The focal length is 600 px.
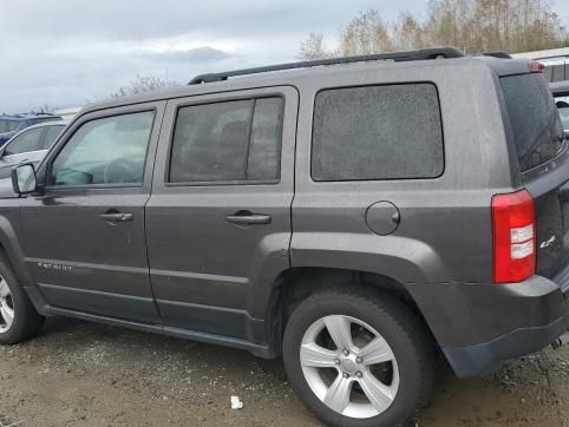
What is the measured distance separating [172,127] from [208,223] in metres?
0.67

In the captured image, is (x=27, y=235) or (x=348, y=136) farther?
(x=27, y=235)

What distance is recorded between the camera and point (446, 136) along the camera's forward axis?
2.72 m

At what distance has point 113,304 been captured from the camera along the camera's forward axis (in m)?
3.89

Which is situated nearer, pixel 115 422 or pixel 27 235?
pixel 115 422

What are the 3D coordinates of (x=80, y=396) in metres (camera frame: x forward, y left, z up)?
(3.71, 1.28, -1.16)

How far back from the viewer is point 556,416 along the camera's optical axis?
10.4ft

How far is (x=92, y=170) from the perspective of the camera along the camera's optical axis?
155 inches

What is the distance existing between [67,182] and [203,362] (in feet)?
5.04

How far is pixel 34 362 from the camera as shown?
4283 millimetres

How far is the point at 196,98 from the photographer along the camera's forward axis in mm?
3521

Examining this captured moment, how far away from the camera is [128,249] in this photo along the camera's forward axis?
368cm

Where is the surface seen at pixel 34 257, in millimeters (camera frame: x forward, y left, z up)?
(4199, 1770, -313)

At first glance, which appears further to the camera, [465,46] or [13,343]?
[465,46]

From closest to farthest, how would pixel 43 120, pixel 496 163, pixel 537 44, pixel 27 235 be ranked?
pixel 496 163 < pixel 27 235 < pixel 43 120 < pixel 537 44

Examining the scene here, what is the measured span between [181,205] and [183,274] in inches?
15.7

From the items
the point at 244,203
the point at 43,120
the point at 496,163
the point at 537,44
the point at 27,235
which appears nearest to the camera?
the point at 496,163

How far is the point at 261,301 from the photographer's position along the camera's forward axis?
3.21 m

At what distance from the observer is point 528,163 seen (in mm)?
2797

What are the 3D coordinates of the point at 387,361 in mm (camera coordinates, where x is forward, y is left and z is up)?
(2981, -513, -737)

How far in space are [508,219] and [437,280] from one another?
0.40 metres

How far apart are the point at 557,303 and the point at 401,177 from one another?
0.89 m

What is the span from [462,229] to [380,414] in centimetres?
105
